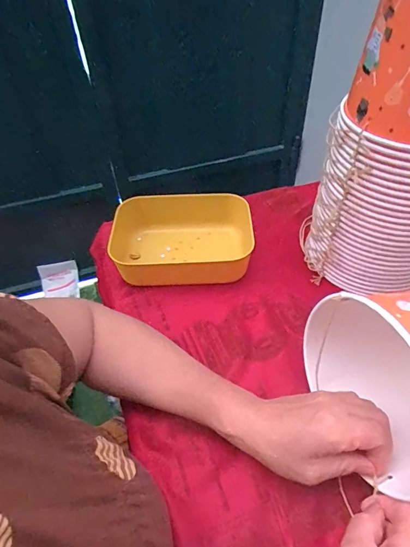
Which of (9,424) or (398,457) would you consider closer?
(9,424)

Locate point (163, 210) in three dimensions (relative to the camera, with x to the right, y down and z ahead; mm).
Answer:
(-64, -97, 557)

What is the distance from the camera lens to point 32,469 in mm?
207

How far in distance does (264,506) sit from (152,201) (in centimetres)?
41.4

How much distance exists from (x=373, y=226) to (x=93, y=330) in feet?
1.107

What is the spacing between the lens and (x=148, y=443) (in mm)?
358

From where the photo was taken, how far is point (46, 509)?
0.656 feet

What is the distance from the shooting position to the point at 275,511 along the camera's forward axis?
31.8cm

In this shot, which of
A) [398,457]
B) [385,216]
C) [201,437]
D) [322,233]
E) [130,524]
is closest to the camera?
[130,524]

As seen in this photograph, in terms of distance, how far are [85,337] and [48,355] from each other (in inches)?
3.74

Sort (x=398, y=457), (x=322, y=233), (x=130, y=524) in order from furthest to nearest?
(x=322, y=233) → (x=398, y=457) → (x=130, y=524)

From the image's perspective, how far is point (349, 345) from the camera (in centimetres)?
32.5

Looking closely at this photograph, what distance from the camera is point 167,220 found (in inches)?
22.21

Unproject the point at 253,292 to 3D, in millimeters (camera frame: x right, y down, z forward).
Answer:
(66, 26, 484)

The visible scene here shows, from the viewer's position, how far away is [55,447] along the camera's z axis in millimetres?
229

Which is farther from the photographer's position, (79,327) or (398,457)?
(79,327)

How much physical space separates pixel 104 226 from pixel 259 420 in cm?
41.3

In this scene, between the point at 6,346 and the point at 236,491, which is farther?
the point at 236,491

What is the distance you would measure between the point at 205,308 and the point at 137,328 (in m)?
0.107

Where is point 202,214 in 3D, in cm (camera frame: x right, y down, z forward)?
(-0.5, -9.2, 55.9)

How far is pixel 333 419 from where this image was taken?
0.943ft

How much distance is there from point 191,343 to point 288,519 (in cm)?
20.2

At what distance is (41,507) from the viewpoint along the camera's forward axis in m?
0.199
